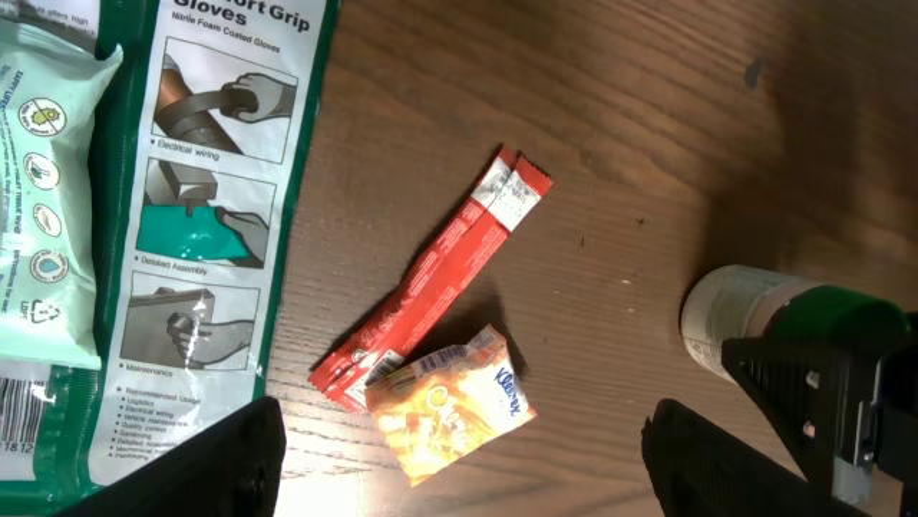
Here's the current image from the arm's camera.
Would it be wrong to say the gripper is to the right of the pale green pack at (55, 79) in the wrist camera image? no
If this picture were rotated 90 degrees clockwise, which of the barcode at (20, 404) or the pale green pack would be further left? the barcode
